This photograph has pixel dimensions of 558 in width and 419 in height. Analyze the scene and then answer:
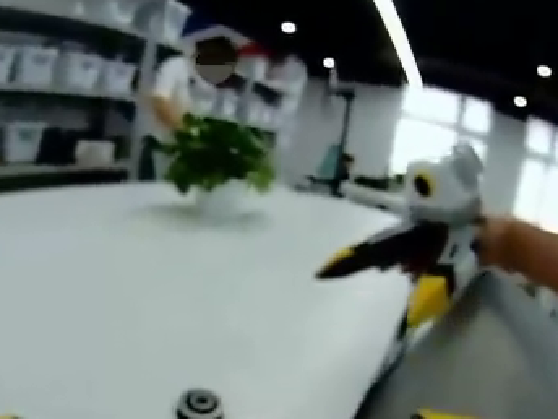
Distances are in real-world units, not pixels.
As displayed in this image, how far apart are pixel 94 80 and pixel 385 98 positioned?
428.4 cm

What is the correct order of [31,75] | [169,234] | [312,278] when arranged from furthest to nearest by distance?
[31,75] → [169,234] → [312,278]

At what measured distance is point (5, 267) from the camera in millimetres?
442

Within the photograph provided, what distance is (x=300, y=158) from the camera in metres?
5.307

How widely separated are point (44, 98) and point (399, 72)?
190.05 inches

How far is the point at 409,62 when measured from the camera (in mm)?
4137

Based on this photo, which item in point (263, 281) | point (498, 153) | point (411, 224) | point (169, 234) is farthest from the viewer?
point (498, 153)

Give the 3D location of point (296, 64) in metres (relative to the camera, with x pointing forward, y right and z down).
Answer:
(4.591, 0.308, -2.049)

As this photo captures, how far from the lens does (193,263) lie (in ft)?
2.093

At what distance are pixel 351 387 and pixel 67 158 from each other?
8.364ft

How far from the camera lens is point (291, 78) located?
4.488m

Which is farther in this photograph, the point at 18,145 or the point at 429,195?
the point at 18,145

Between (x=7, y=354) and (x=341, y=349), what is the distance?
1.380ft

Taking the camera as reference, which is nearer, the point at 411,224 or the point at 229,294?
the point at 411,224

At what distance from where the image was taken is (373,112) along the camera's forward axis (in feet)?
16.880

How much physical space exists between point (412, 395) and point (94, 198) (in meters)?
1.059

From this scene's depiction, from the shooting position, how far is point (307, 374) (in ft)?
1.222

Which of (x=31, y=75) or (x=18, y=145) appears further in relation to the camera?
(x=18, y=145)

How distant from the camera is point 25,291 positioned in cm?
39.1

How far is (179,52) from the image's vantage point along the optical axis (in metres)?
2.674

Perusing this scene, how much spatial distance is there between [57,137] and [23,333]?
7.603 ft

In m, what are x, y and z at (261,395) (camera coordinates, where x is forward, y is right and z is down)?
(0.320, -0.012, 0.190)

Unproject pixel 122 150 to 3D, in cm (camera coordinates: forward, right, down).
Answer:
(287.8, -138.9, -57.4)
